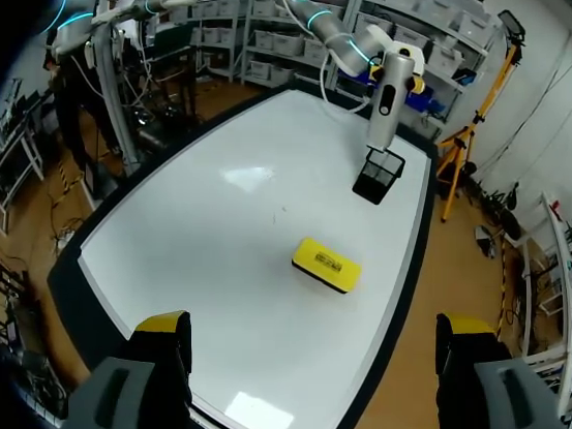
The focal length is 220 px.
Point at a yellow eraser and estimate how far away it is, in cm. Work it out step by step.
Location: (330, 268)
Edge pixels: (296, 249), (356, 282)
Size in pixels = √((356 - 296)² + (282 - 249)²) = 68 px
Actual size ≈ 11.1 cm
Depth = focal length · actual size / size in pixels = 220 · 11.1 / 68 = 35.9 cm
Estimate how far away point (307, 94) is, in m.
0.733
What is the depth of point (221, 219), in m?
0.379
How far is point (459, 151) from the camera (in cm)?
145.7
